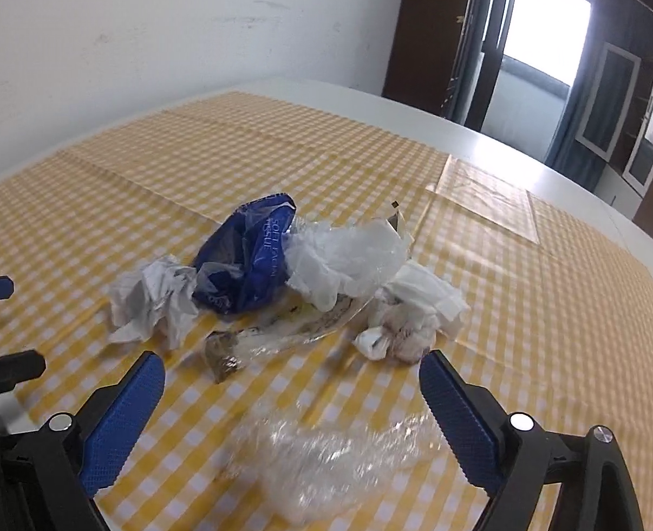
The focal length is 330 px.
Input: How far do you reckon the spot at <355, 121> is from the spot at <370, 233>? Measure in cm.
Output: About 53.5 cm, straight-line.
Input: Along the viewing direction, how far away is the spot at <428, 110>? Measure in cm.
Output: Estimated at 200.5 cm.
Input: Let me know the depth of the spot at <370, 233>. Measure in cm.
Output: It's about 24.7 cm away.
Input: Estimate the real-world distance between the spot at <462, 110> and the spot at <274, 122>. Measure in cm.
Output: Around 268.1 cm, point to point.
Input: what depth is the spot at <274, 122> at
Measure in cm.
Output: Approximately 60.7 cm.
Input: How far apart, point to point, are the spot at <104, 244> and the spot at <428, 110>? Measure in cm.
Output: My estimate is 220.5 cm.
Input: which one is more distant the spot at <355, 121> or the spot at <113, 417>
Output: Probably the spot at <355, 121>.
